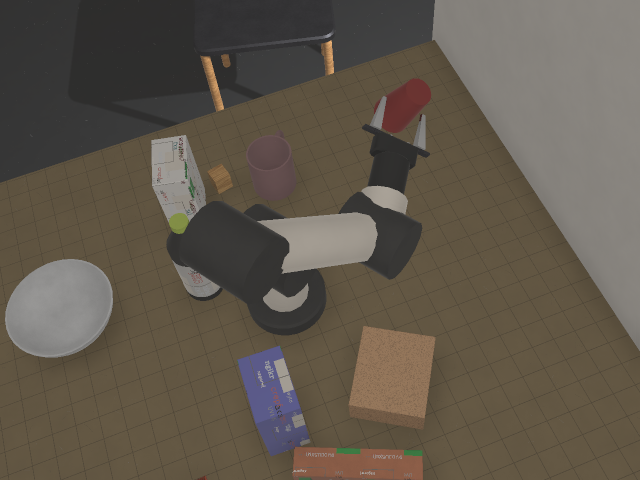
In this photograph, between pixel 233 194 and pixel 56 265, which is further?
pixel 233 194

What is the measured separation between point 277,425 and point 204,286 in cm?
31.2

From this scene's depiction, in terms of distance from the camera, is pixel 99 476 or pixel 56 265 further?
pixel 56 265

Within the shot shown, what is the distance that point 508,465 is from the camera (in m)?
1.125

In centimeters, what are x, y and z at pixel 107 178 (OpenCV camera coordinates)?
(-41.7, -12.1, 146.6)

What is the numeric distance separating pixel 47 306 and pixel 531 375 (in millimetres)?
833

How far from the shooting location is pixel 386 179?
4.023 ft

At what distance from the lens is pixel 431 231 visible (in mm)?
1349

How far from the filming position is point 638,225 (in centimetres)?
107.9

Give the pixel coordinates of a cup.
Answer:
(404,104)

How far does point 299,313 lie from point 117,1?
2313 mm

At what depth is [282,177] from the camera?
1.358 m

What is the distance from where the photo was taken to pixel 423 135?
51.51 inches

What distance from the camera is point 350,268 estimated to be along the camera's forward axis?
4.335 ft

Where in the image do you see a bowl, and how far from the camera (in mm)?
[59,308], 1317 mm

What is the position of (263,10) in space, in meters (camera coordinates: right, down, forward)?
(-0.177, -0.719, 2.341)

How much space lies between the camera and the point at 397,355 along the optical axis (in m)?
1.167

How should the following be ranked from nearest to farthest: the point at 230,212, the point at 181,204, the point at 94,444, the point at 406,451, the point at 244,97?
1. the point at 230,212
2. the point at 406,451
3. the point at 94,444
4. the point at 181,204
5. the point at 244,97

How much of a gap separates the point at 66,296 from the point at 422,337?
631mm
